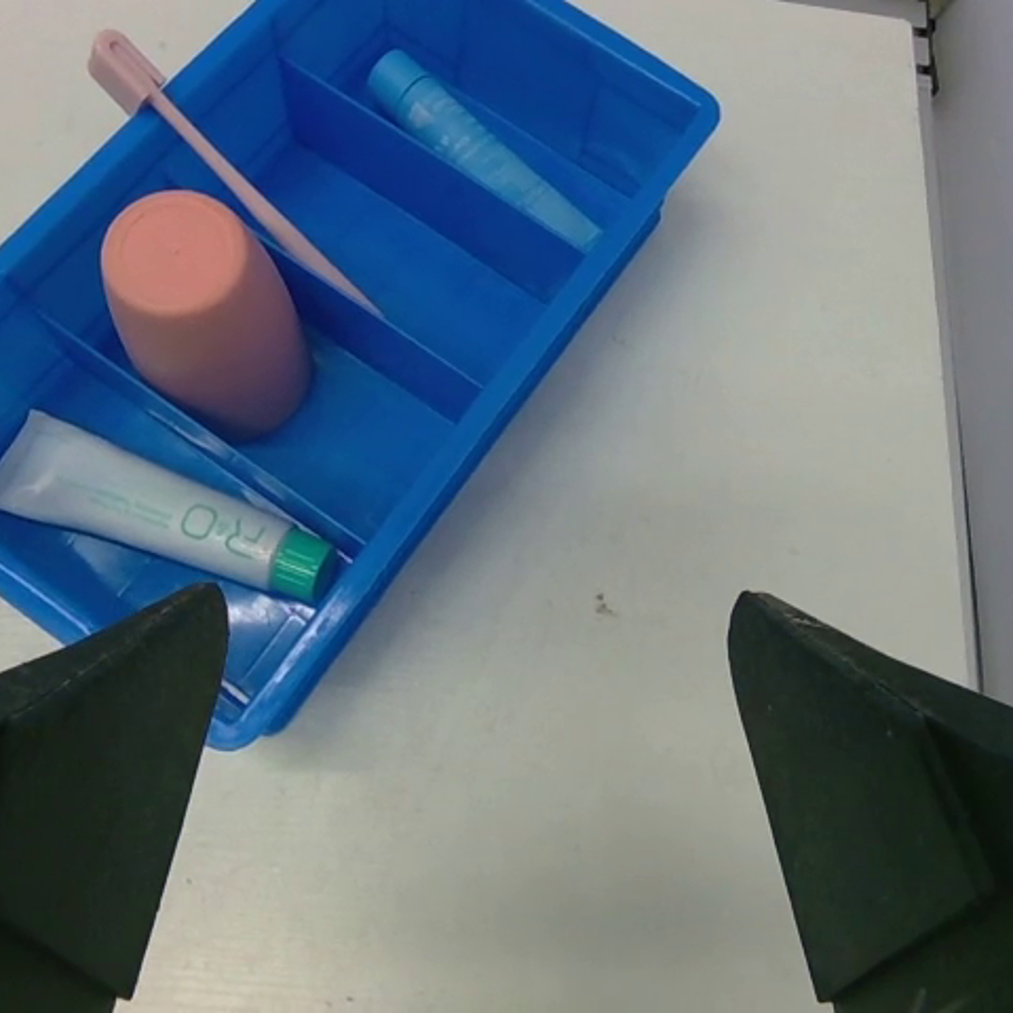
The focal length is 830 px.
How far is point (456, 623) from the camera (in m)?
0.39
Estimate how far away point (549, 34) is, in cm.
38.8
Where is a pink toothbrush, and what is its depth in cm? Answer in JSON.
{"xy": [119, 64], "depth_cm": 32.8}
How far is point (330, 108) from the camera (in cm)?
39.8
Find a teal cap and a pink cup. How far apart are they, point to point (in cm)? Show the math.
Teal cap: at (307, 560), depth ≈ 35.2 cm
Pink cup: at (197, 296), depth ≈ 29.9 cm
Offset in the image plane ≈ 10.3 cm
Depth offset = 35.2 − 29.9 = 5.3 cm
Straight-line distance = √(offset in the image plane² + depth offset²) = √(10.3² + 5.3²) = 11.6 cm
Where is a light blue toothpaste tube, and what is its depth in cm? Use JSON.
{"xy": [404, 89], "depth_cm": 42.1}
